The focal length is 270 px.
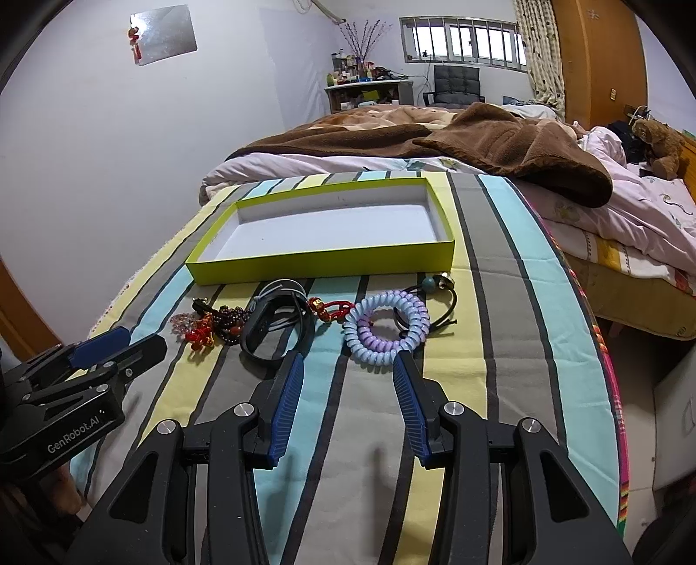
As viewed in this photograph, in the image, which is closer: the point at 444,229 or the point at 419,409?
the point at 419,409

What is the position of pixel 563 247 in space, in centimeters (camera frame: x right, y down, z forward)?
(45.9, -9.5, 42.1)

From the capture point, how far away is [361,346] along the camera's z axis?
0.18 m

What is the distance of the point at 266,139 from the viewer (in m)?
0.78

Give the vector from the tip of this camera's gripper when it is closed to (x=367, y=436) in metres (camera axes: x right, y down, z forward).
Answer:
(0.012, 0.050, 0.015)

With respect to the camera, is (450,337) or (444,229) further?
(444,229)

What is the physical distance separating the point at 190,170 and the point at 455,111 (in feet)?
5.31

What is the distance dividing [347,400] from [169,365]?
16.8cm

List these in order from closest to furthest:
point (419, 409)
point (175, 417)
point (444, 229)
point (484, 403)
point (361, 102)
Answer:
point (419, 409) < point (484, 403) < point (175, 417) < point (444, 229) < point (361, 102)

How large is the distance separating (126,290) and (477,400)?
449mm

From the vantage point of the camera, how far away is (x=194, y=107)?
1037 millimetres

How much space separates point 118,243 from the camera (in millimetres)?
923

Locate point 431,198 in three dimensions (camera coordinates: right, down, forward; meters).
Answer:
(0.102, -0.111, 0.294)

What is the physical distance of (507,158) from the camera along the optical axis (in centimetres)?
48.3

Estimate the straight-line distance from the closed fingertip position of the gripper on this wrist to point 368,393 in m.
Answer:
0.05

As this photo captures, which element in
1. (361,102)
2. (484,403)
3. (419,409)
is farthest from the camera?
(361,102)

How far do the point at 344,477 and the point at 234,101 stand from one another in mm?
1861

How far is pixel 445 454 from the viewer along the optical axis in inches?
2.47

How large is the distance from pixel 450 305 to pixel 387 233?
118mm

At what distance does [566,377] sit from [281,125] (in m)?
2.14

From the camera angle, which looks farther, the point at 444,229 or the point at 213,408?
the point at 444,229

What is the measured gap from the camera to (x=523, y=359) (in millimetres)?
157

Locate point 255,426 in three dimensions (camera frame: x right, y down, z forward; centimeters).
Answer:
(-2.8, 4.2, 7.3)

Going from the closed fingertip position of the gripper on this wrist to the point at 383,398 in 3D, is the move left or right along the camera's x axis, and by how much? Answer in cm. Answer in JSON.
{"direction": "right", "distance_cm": 2.3}

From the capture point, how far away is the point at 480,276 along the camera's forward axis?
223mm

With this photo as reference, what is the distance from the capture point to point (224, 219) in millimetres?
339

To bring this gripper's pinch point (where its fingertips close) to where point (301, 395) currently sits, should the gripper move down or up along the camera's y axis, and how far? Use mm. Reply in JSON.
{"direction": "down", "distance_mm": 33}
